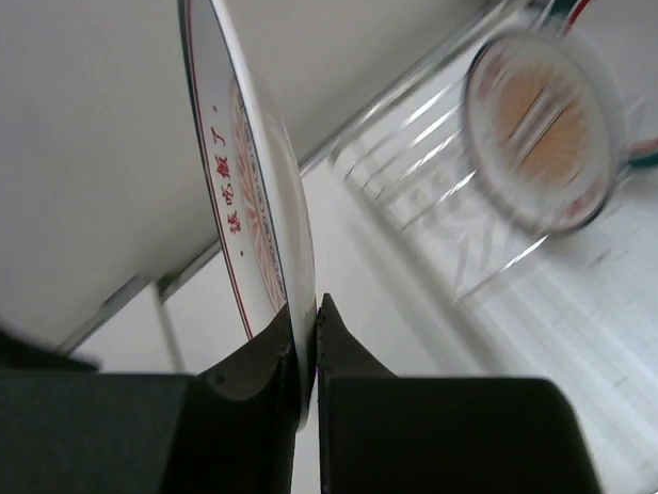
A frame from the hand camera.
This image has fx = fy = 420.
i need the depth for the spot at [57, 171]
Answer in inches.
About 21.1 in.
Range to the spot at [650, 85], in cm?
33.9 cm from the camera.
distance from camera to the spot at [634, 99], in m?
It's about 0.354 m away.
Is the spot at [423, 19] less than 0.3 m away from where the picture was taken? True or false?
False
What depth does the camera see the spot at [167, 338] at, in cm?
Roughly 59.4 cm.
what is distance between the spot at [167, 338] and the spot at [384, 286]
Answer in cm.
33.1 cm
